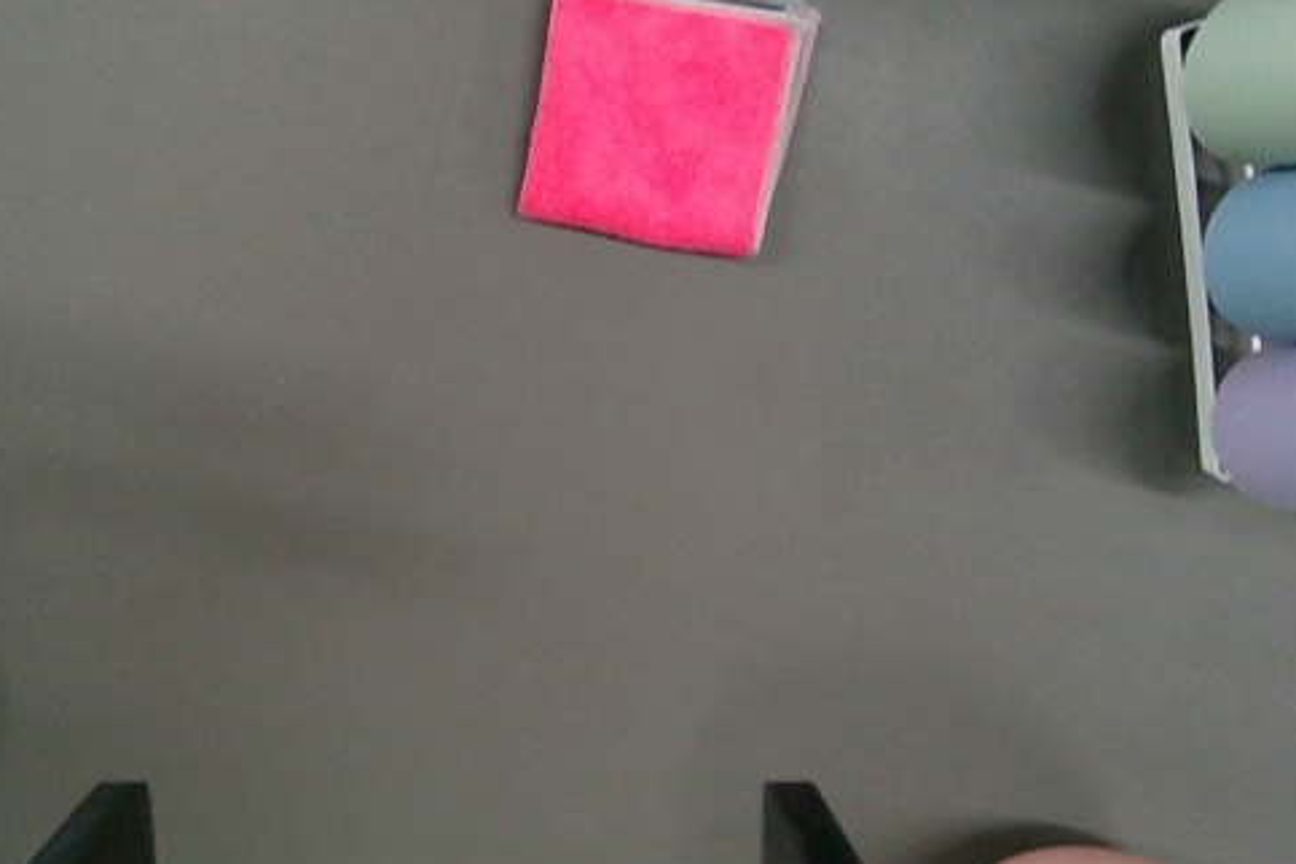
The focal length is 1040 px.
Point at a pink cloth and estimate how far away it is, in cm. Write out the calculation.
Position in the image: (674, 73)
Opposite edges: (542, 85), (787, 133)
Size in pixels = sqrt((787 - 542)^2 + (133 - 85)^2) = 250 px
Real size ≈ 11.8 cm
Depth = focal length * real size / size in pixels = 1040 * 11.8 / 250 = 49.1 cm
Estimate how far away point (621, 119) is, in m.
0.49
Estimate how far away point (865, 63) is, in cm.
49.3
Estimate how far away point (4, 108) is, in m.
0.53
